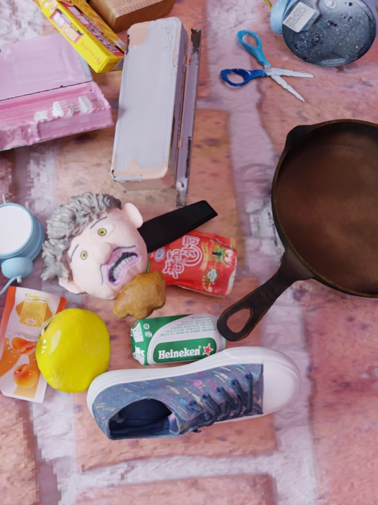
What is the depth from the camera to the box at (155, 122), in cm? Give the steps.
Edge pixels: (165, 17), (149, 188)
Physical span across the line of sight ≈ 20.7 cm
Span in pixels = sqrt((165 - 149)^2 + (188 - 17)^2) = 172 px
Focal length ≈ 640 px
Distance = focal length * physical span / span in pixels = 640 * 20.7 / 172 = 77.0 cm
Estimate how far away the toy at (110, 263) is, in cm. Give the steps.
Edge pixels: (117, 198), (117, 316)
Physical span across the line of sight ≈ 13.0 cm
Span in pixels = 316 - 198 = 118 px
Distance = focal length * physical span / span in pixels = 640 * 13.0 / 118 = 70.5 cm
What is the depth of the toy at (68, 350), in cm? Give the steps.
Edge pixels: (73, 308), (73, 393)
Physical span across the line of sight ≈ 9.4 cm
Span in pixels = 393 - 308 = 85 px
Distance = focal length * physical span / span in pixels = 640 * 9.4 / 85 = 70.8 cm
